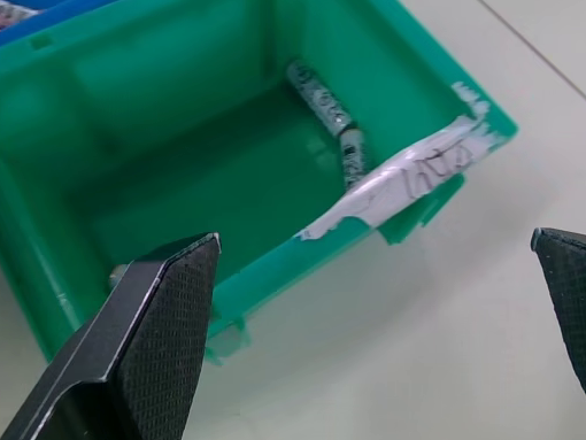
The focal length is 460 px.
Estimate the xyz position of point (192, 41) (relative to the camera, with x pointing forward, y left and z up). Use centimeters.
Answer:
(20.7, 4.6, 8.1)

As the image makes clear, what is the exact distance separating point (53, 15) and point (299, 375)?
0.180 meters

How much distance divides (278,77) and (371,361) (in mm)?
165

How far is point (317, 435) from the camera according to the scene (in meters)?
0.187

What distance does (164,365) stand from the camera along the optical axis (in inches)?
2.75

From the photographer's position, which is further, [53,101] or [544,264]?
[53,101]

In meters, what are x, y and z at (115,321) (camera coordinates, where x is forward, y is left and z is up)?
(0.065, 0.025, -0.014)

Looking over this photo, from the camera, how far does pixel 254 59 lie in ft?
0.795

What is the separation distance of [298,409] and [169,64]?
16.2 centimetres

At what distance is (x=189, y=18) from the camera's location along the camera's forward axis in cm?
19.6

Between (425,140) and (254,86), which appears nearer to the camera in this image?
(425,140)

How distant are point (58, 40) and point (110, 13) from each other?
2.3cm

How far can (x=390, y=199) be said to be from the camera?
0.167 m

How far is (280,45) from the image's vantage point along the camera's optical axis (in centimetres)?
24.5

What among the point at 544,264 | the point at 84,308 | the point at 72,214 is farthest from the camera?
the point at 72,214

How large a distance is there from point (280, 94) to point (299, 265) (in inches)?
5.52

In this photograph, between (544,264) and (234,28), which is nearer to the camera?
(544,264)

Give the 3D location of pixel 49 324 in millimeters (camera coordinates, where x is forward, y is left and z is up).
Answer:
(164, 87, -37)

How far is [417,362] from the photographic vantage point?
7.77 inches

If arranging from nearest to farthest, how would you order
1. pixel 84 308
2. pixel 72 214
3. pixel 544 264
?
pixel 544 264, pixel 84 308, pixel 72 214

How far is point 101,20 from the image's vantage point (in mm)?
177

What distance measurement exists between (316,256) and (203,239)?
67 mm

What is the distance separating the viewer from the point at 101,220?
222mm
